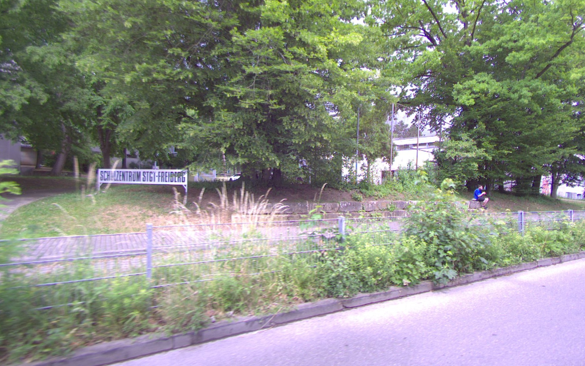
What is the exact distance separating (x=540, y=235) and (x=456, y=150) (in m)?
10.8

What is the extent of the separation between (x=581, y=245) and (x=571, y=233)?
0.42m

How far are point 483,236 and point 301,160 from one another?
8.56 meters

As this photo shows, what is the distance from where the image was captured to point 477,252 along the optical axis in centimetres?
586

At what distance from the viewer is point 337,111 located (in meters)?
10.4

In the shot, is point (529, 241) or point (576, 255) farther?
point (576, 255)

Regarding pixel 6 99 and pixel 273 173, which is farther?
pixel 273 173

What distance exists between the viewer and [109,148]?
2853cm

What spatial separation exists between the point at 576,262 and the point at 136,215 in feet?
36.8

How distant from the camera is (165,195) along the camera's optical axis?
11513 mm

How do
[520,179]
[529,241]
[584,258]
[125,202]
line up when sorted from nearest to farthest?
[529,241] → [584,258] → [125,202] → [520,179]

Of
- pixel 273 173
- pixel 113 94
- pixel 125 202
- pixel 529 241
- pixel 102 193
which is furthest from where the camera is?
pixel 273 173

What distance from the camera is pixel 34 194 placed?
1208cm

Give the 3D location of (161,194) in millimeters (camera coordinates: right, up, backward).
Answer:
(-4708, -403, -11638)

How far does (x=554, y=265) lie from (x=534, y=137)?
46.6 feet

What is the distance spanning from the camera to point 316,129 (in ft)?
33.1

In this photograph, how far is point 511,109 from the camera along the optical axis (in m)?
16.3

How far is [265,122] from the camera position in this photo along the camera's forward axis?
445 inches

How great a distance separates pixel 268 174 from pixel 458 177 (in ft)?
37.2

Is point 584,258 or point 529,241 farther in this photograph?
point 584,258

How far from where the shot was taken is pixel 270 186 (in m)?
12.8

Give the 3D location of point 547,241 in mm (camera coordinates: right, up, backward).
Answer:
(5504, -1218, -6848)

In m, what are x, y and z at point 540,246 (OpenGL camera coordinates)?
(5.44, -1.33, -6.95)
